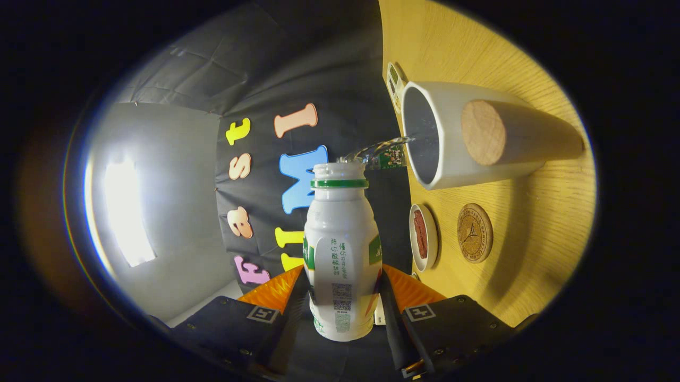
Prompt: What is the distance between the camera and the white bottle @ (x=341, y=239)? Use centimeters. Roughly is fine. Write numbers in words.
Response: nine centimetres

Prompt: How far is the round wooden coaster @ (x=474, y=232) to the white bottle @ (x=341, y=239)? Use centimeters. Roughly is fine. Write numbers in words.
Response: nineteen centimetres

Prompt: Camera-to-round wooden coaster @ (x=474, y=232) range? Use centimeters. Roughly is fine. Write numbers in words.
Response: seventeen centimetres

